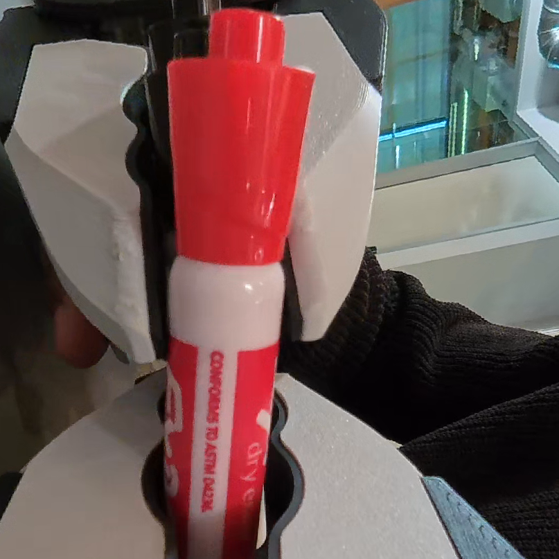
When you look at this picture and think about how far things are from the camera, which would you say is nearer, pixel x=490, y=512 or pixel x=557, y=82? Pixel x=490, y=512 is nearer.
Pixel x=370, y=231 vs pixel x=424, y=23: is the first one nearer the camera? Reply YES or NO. YES.
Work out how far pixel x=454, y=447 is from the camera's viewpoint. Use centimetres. Somewhere near 32.9 cm.
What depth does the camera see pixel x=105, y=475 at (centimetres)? 8.6 cm or so.
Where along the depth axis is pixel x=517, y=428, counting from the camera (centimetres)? Close to 32.9 cm.
